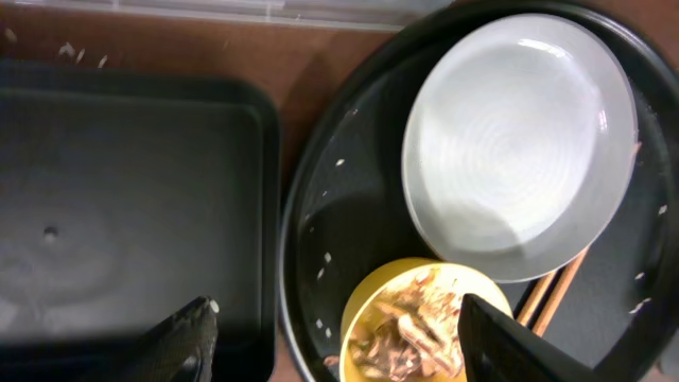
forward distance from the fingertips along the tool axis to the shallow black tray seen at [140, 153]: 13.2 centimetres.
left/right shift for the shallow black tray seen at [140, 153]: Left 12.4 centimetres.
